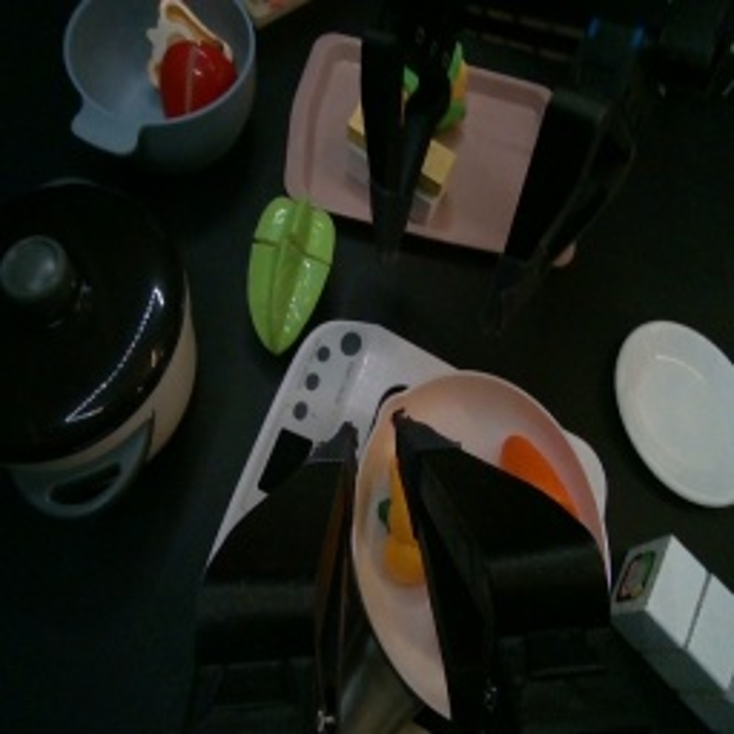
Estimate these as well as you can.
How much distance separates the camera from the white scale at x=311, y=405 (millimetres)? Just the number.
257
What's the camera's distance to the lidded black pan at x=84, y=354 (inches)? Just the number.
7.6
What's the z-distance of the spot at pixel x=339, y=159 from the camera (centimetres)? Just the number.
34.5
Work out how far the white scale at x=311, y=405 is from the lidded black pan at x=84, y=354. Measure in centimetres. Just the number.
11.3
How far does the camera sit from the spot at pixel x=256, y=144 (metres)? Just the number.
0.343
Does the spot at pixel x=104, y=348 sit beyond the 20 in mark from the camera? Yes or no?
No.
